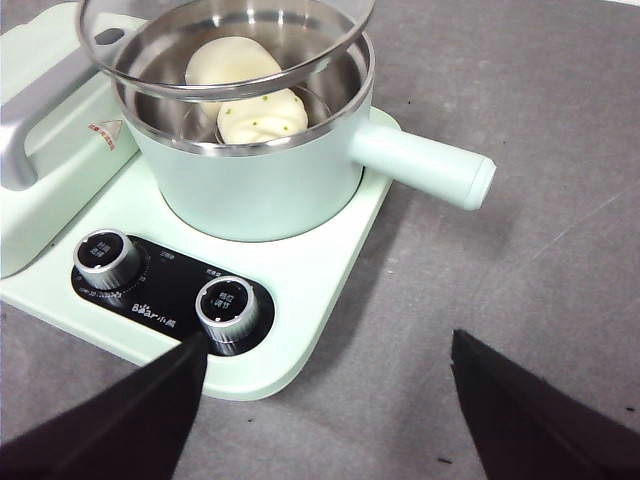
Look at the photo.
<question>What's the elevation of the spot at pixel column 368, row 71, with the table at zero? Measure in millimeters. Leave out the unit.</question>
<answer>143</answer>
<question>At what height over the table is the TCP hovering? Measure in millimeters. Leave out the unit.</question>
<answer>184</answer>
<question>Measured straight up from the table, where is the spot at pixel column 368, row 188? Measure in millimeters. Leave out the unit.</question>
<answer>56</answer>
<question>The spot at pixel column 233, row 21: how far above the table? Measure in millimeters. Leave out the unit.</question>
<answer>132</answer>
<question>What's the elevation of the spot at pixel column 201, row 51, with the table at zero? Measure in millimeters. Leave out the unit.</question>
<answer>127</answer>
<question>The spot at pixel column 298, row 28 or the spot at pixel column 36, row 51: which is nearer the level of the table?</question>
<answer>spot at pixel column 36, row 51</answer>
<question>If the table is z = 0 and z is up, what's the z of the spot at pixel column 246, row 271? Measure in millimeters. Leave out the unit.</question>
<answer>56</answer>
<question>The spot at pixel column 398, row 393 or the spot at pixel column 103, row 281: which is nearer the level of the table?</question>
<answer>spot at pixel column 398, row 393</answer>
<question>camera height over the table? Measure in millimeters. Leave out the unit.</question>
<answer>301</answer>
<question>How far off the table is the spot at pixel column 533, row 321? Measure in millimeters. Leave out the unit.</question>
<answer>0</answer>
